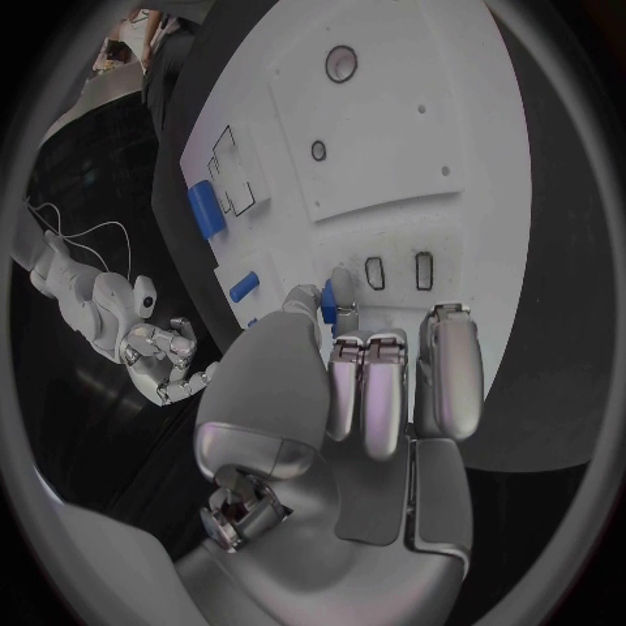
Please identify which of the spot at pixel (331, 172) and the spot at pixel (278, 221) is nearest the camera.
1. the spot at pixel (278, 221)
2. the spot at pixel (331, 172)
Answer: 2
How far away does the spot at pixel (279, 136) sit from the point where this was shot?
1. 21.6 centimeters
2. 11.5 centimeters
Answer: 2
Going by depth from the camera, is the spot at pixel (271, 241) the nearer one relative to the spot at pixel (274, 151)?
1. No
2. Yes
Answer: 1
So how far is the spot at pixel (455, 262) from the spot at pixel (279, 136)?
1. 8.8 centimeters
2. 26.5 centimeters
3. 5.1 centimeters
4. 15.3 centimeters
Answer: 4
